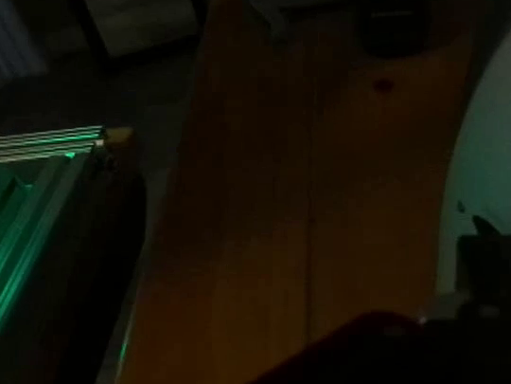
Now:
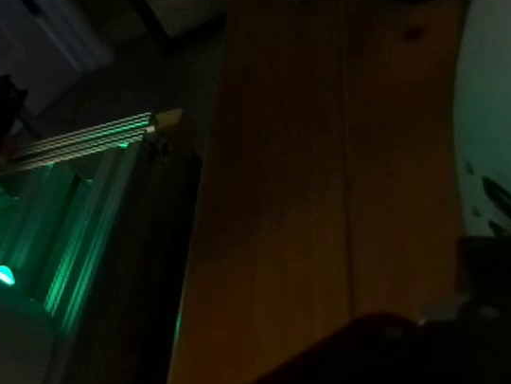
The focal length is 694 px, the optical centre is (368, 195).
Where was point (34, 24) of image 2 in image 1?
out of view
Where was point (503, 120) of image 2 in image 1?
[506, 165]
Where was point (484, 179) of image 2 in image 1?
[475, 217]
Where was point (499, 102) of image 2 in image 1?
[504, 149]
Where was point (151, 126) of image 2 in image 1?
[101, 140]
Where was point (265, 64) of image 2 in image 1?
[236, 94]
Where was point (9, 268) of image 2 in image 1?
out of view
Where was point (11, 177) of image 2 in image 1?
out of view
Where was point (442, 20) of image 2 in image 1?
[412, 77]
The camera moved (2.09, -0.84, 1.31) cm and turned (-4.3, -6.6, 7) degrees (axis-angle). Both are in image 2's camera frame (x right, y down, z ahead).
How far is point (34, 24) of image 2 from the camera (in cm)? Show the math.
In image 1: out of view, so can't triangulate
Depth by eye ≈ 211.4 cm
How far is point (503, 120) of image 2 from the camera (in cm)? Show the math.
In image 1: (506, 165)
Lens distortion: small
Without the rotation = (506, 165) rotated by (4.3, 6.6, -7) degrees = (584, 89)
Parallax in x = 584 − 503 = 81 px
Pixels from centre = 584 − 368 = 216 px
Depth = (focal length × move right − pixels from centre × move ahead) ÷ parallax = (694 × 2.09 − 216 × 1.31) ÷ 81 = (1450.46 − 282.96) ÷ 81 = 1167.5 ÷ 81 = 14.4 cm
